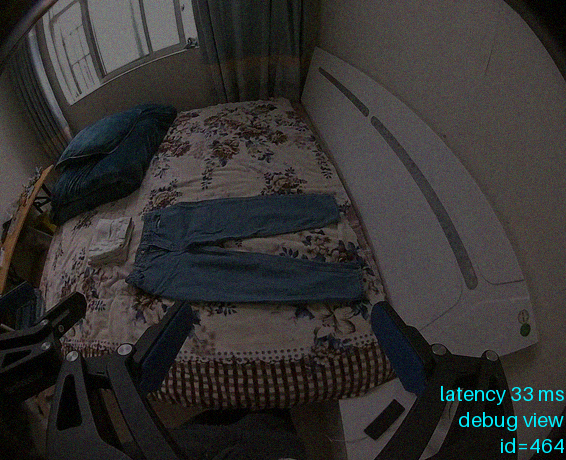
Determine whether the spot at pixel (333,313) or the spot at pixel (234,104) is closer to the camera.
the spot at pixel (333,313)

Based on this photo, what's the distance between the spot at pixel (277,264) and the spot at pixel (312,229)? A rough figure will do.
about 0.20 meters

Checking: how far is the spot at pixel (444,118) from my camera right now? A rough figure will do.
about 0.42 meters

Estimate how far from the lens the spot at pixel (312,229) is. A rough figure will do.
about 0.80 meters

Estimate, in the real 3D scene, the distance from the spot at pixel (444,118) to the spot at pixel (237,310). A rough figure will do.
about 0.87 meters

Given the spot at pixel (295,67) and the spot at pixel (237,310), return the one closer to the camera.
the spot at pixel (237,310)

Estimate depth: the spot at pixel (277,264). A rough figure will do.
about 0.73 meters

